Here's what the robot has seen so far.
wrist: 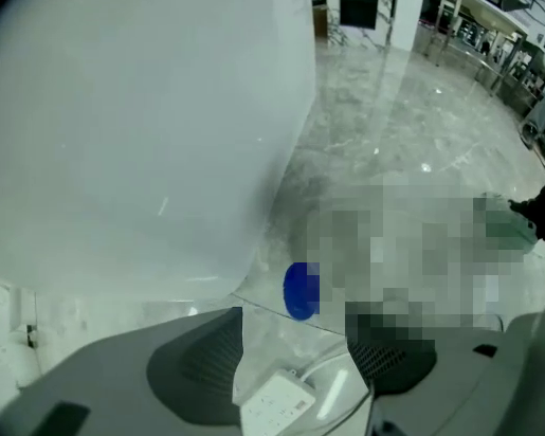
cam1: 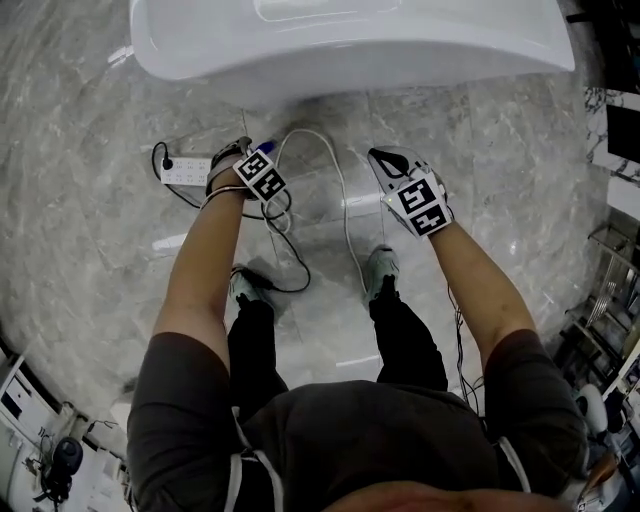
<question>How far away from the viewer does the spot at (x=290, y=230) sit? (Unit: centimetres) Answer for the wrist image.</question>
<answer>Approximately 34.6 centimetres</answer>
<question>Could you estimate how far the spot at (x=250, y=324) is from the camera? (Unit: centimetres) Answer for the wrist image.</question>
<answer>Approximately 27.5 centimetres</answer>
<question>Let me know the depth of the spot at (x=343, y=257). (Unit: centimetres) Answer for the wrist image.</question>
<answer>Approximately 30.1 centimetres</answer>
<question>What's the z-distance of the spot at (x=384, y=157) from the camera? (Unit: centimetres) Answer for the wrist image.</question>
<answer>Approximately 37.6 centimetres</answer>
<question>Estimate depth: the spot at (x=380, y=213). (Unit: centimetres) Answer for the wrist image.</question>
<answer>Approximately 32.1 centimetres</answer>
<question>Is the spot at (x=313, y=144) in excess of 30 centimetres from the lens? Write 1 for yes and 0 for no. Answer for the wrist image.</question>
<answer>1</answer>
